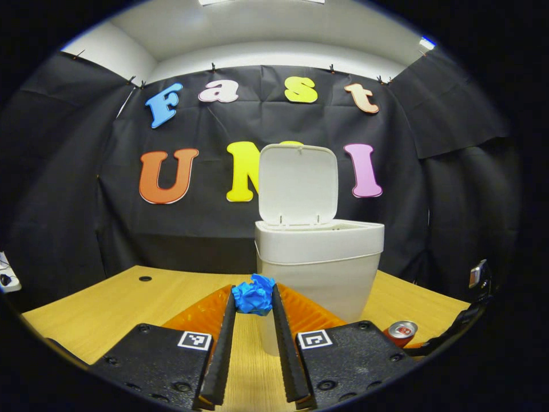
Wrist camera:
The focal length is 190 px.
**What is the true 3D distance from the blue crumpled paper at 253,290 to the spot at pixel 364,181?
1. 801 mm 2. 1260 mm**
1. 801 mm

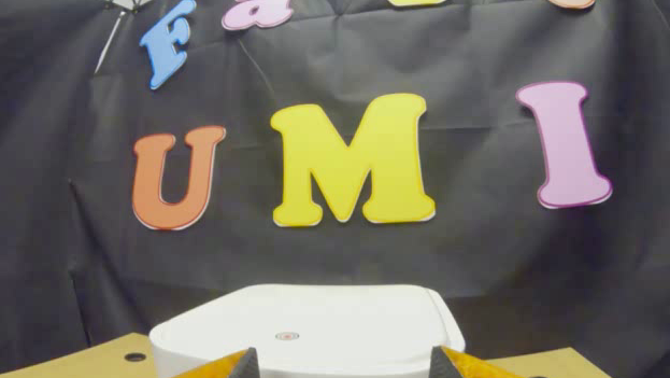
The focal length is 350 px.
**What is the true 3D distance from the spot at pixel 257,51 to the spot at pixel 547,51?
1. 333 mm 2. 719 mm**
2. 719 mm

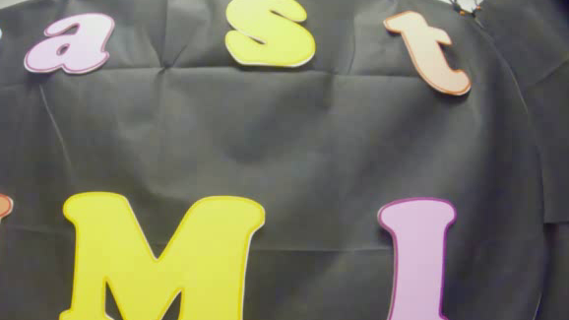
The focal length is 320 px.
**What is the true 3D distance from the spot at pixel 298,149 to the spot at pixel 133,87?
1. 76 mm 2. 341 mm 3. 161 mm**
2. 341 mm

